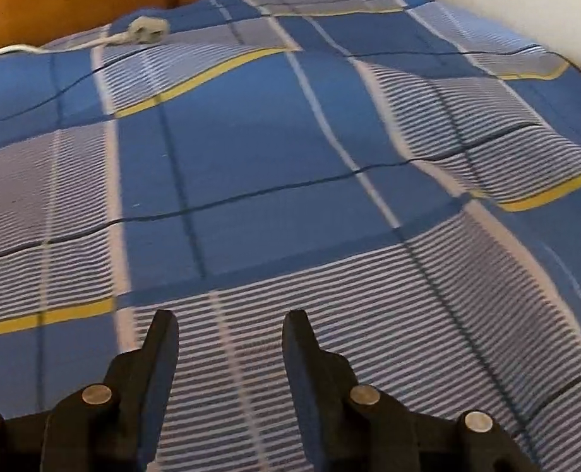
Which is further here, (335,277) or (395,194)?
(395,194)

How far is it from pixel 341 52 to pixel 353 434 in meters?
0.322

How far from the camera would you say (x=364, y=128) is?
0.776 feet

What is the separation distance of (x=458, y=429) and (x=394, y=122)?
0.201m

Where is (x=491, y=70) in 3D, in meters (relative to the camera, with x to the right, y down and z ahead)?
(0.204, -0.156, 0.322)

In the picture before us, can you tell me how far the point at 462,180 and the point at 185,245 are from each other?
0.157m

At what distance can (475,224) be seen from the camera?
0.179 meters

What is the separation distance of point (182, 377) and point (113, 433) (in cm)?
7.8

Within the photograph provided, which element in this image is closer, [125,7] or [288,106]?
[288,106]

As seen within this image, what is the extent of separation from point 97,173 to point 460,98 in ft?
0.760

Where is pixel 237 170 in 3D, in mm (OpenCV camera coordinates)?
(-30, -37, 214)

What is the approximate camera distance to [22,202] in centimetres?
19.4

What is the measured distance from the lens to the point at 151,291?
0.528ft

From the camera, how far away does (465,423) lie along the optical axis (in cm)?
6.8

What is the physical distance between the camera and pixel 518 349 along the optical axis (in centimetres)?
13.4

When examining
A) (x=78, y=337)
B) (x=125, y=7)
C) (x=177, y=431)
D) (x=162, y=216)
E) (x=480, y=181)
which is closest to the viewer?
(x=177, y=431)

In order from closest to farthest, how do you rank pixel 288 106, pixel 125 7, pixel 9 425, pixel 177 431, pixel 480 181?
pixel 9 425 → pixel 177 431 → pixel 480 181 → pixel 288 106 → pixel 125 7

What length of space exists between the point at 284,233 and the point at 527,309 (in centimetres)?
11.8

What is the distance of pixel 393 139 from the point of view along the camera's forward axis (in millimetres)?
235

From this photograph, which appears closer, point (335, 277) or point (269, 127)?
point (335, 277)

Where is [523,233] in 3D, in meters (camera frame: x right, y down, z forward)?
(0.115, 0.000, 0.166)

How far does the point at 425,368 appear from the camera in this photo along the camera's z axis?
0.143m

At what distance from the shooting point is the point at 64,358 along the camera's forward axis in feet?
0.446
